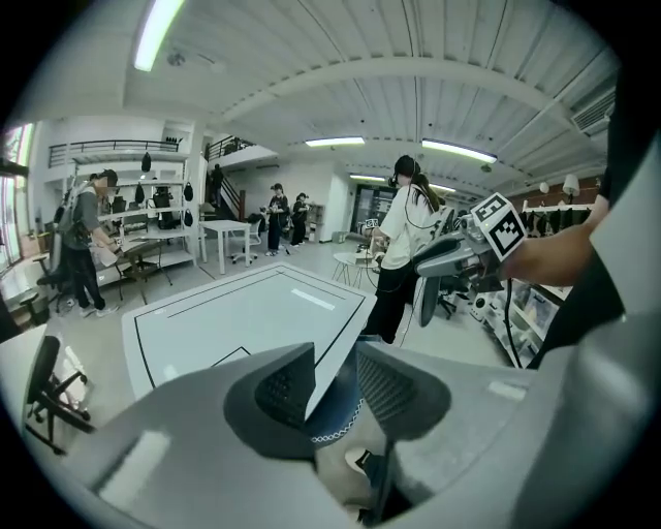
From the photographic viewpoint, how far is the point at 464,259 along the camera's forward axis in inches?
8.67

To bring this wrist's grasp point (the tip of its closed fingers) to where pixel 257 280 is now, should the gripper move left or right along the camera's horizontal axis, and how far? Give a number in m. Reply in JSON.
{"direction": "left", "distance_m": 0.356}

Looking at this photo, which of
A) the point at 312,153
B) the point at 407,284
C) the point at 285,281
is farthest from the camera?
the point at 312,153

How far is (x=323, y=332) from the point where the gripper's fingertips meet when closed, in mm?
374

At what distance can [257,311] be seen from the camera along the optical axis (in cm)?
48.0

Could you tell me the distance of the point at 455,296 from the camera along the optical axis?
7.031ft

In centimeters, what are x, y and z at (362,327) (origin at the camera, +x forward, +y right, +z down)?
(49.9, 9.3, 20.7)

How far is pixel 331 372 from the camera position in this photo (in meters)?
0.33

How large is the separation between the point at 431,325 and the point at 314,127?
394.9 cm

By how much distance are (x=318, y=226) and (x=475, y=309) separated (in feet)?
14.37

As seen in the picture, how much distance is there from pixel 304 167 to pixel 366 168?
190.6 centimetres

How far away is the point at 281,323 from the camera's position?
452mm

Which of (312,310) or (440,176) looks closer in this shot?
(312,310)

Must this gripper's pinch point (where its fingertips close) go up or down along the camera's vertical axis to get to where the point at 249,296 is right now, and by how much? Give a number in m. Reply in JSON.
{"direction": "down", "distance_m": 0.064}

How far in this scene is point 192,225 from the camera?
2.15 metres

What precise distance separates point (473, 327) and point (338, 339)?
2475 mm

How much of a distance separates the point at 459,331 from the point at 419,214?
1.79 meters

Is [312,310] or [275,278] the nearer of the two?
[312,310]

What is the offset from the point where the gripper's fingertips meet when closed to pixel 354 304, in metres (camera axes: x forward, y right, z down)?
(0.511, 0.076, 0.105)

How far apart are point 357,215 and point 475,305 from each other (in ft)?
13.52

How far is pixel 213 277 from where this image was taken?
6.629ft

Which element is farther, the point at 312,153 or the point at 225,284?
the point at 312,153

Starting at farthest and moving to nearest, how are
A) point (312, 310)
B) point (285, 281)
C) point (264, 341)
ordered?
point (285, 281), point (312, 310), point (264, 341)

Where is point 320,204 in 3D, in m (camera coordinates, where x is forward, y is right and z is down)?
(4.553, -0.403, -1.854)

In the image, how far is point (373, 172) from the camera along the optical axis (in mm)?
4291

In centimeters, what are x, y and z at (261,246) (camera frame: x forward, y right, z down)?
(378.0, -184.2, -48.0)

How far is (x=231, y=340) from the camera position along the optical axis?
1.139 ft
